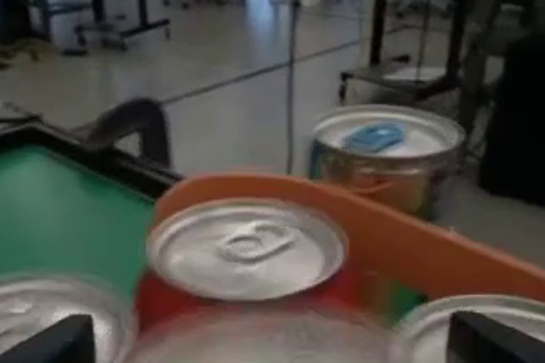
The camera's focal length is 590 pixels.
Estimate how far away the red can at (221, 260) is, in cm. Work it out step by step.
Actual span ~ 5.4 cm
Opposite edges: (147, 268), (346, 248)
Span in pixels = sqrt((346 - 147)**2 + (268 - 248)**2) = 200 px
Depth = focal length * actual span / span in pixels = 590 * 5.4 / 200 = 15.9 cm
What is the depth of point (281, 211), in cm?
17.9
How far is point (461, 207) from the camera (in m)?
2.233
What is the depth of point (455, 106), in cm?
279.7
